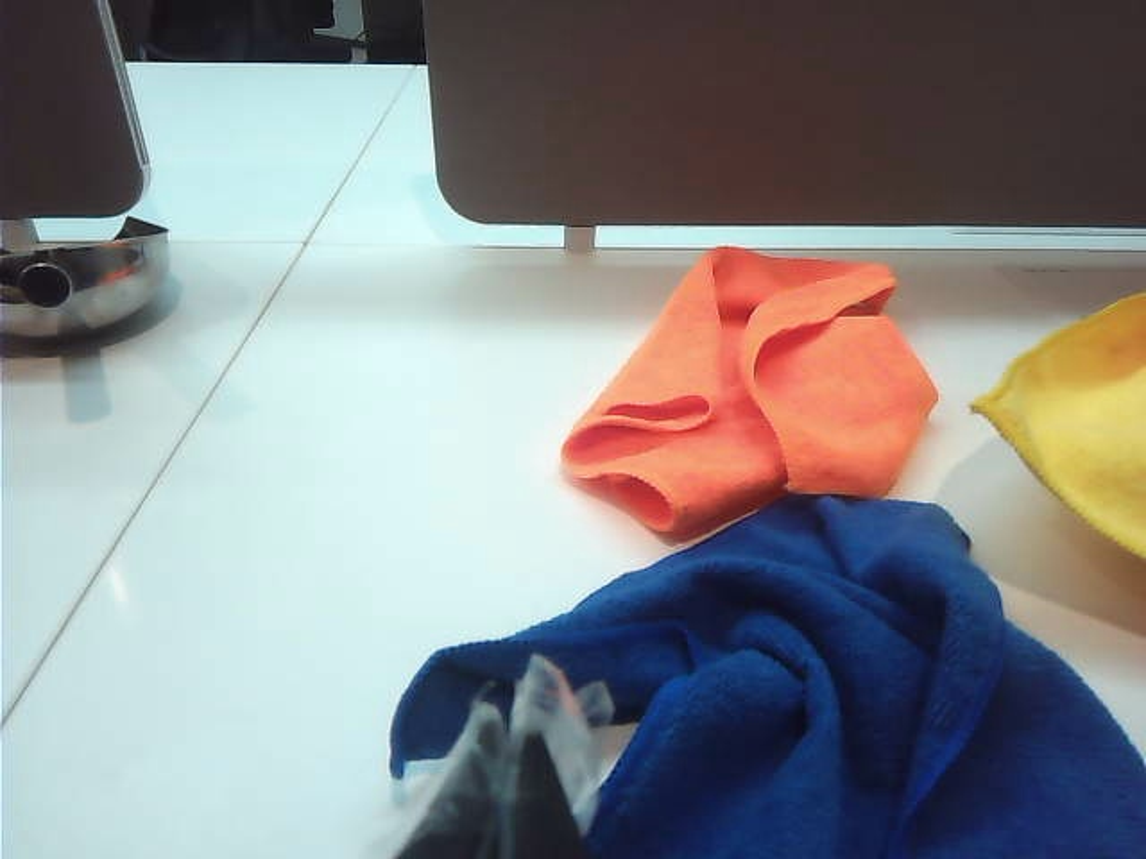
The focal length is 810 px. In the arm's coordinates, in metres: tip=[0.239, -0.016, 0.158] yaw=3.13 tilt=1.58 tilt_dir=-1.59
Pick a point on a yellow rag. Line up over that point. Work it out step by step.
Yellow rag: at (1068, 401)
Going straight down, the gripper lands: below the picture
Error right in the picture ~ 0.210 m
Error up in the picture ~ 0.245 m
Picture right, in the arm's axes = (cos(yaw), sin(yaw)) = (cos(3.13), sin(3.13)) = (-1.000, 0.012)
Picture up, in the arm's axes = (-sin(yaw), cos(yaw)) = (-0.012, -1.000)
Move = error right * picture right + error up * picture up = 0.210 * (-1.000, 0.012) + 0.245 * (-0.012, -1.000) = (-0.213, -0.242) m
Goal = tip + move = (0.239, -0.016) + (-0.213, -0.242) = (0.026, -0.258) m
Distance to move = sqrt((-0.213)**2 + (-0.242)**2) = 0.322 m
Lined up before moving (within 0.02 m)? 0.322 >= 0.02, so no
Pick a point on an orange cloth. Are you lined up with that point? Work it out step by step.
Orange cloth: at (770, 383)
Going straight down, the gripper lands: below the picture
Error right in the picture ~ 0.096 m
Error up in the picture ~ 0.294 m
Picture right, in the arm's axes = (cos(yaw), sin(yaw)) = (cos(3.13), sin(3.13)) = (-1.000, 0.012)
Picture up, in the arm's axes = (-sin(yaw), cos(yaw)) = (-0.012, -1.000)
Move = error right * picture right + error up * picture up = 0.096 * (-1.000, 0.012) + 0.294 * (-0.012, -1.000) = (-0.100, -0.293) m
Goal = tip + move = (0.239, -0.016) + (-0.100, -0.293) = (0.139, -0.309) m
Distance to move = sqrt((-0.100)**2 + (-0.293)**2) = 0.310 m
Lined up (within 0.02 m)? 0.310 >= 0.02, so no
